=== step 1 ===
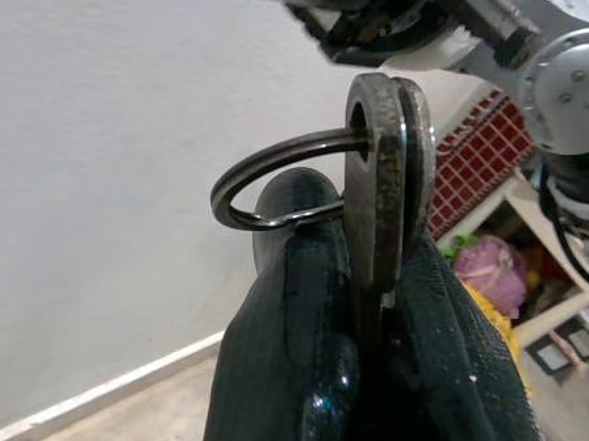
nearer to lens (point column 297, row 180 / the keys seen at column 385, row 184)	the keys seen at column 385, row 184
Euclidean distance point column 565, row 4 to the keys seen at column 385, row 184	7.5 in
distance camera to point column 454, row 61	7.2 in
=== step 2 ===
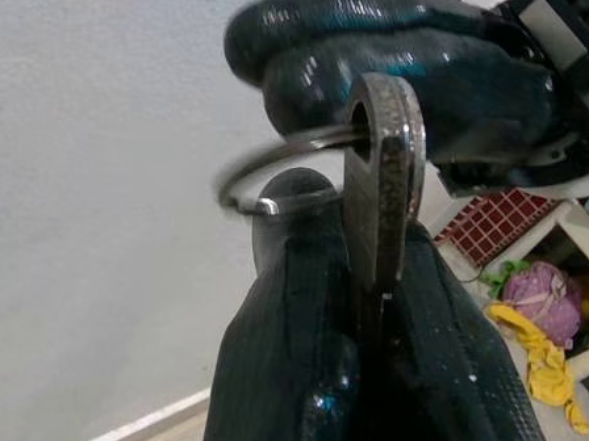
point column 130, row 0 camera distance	10.0 in
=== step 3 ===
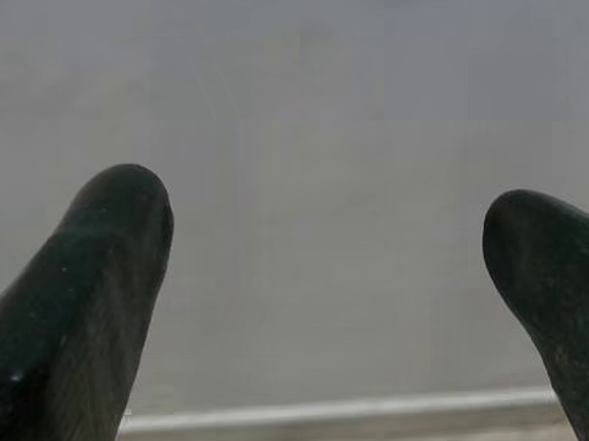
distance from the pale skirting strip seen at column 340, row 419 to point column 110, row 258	32.2 in
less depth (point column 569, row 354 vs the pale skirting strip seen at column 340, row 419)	point column 569, row 354
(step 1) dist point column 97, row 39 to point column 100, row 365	22.0 in
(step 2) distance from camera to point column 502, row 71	4.2 in
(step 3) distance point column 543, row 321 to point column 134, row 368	2.6 in
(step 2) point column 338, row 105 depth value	3.1 in
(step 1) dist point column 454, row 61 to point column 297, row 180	4.6 in
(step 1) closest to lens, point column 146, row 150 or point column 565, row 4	point column 565, row 4
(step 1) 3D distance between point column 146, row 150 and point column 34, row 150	3.7 in
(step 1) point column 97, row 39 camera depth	12.5 in
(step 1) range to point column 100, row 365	29.9 in
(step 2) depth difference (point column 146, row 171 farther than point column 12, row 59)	4.6 in
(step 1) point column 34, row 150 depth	14.2 in
